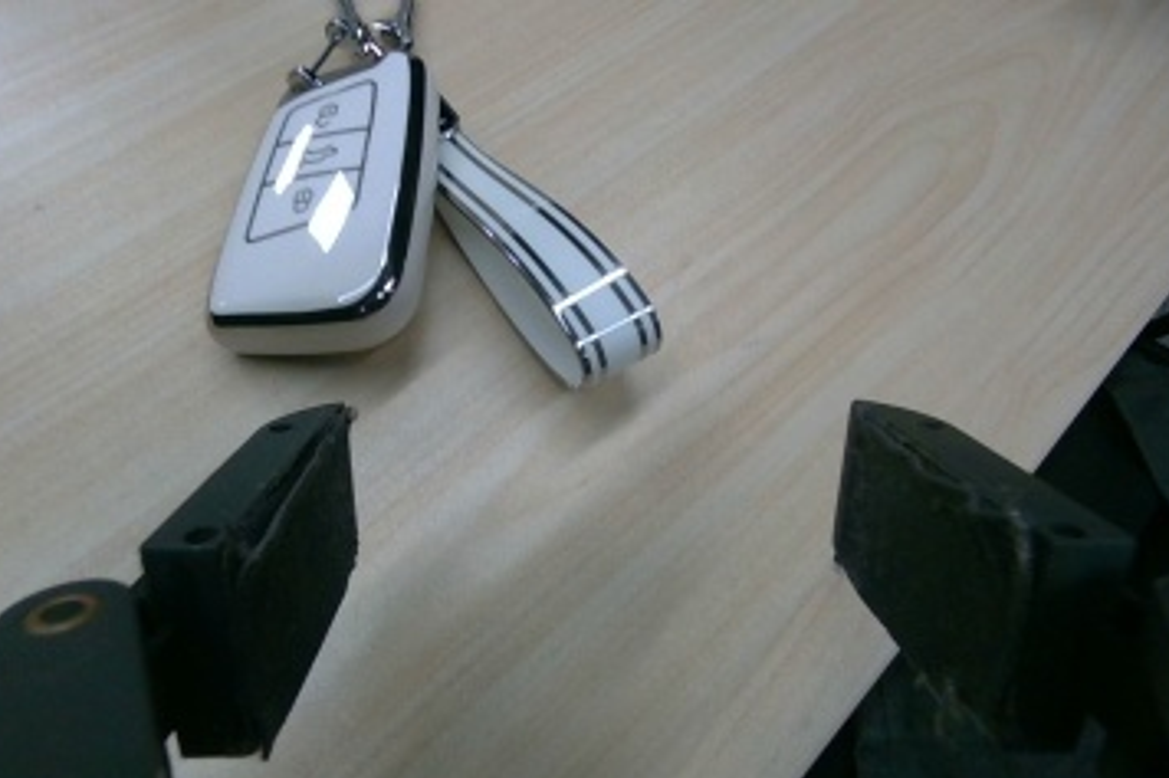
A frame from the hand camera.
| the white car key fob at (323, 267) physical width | 1.5 in |
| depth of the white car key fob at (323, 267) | 5.0 in |
